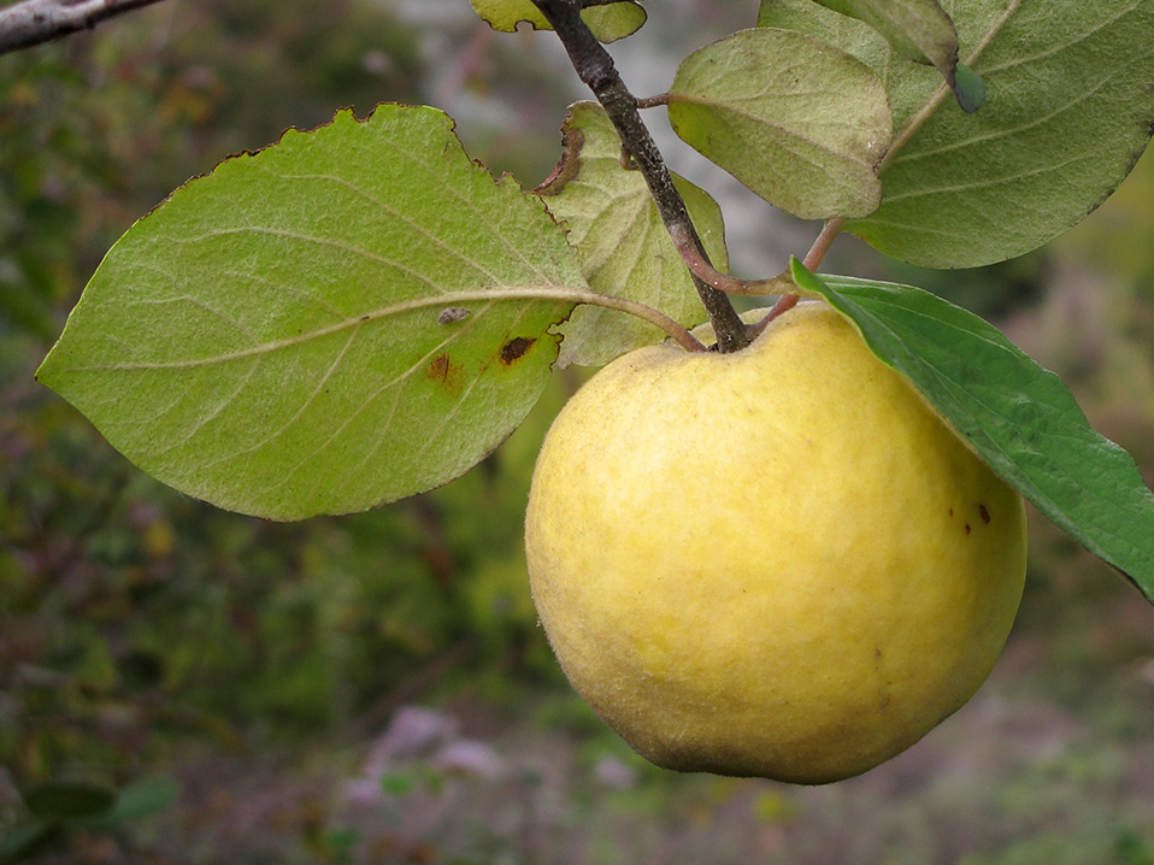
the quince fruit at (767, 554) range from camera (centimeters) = 27.8
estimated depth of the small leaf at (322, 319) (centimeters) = 28.6
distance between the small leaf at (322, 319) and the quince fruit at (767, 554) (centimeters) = 8.2
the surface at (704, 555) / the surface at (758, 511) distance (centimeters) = 1.1
